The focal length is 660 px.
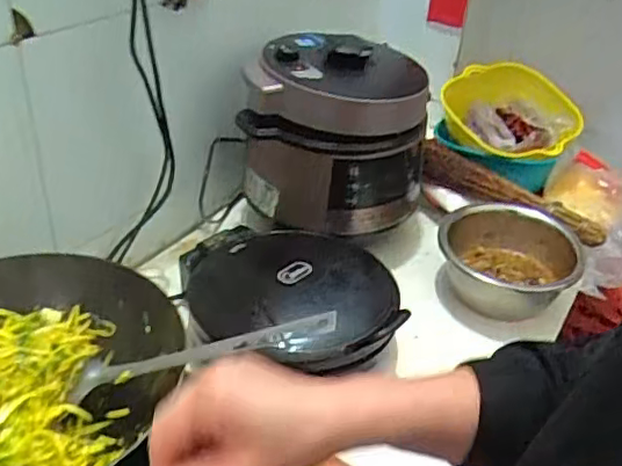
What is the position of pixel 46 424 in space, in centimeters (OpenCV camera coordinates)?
(-25.0, 18.2, 62.0)

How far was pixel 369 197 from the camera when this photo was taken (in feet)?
3.251

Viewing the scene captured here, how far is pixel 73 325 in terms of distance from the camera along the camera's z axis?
29.14 inches

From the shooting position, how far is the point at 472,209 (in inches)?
42.42

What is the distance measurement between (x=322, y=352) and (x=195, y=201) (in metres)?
0.533

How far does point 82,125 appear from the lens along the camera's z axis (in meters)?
0.858

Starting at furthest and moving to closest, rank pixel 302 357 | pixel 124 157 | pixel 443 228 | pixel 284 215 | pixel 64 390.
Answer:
pixel 284 215, pixel 443 228, pixel 124 157, pixel 302 357, pixel 64 390

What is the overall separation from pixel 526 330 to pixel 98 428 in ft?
2.129

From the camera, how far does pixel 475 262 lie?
1079mm

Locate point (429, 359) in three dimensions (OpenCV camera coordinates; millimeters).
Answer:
(173, 185, 956)

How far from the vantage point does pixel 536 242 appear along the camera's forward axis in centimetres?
106.1

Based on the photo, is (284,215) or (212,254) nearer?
(212,254)

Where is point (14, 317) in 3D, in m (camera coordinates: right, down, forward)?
(-0.329, 0.093, 0.728)

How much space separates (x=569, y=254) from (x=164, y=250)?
66.7 centimetres

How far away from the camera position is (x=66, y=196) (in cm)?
97.0

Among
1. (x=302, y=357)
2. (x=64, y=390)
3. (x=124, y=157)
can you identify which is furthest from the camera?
(x=124, y=157)

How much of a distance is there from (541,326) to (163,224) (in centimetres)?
62.2

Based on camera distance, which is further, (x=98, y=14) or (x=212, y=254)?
(x=212, y=254)

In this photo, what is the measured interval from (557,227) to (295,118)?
0.462 m

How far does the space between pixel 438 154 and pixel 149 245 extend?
547 mm

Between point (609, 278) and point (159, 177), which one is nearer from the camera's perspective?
point (159, 177)

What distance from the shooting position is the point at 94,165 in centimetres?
92.7

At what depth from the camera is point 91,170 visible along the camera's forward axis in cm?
93.6
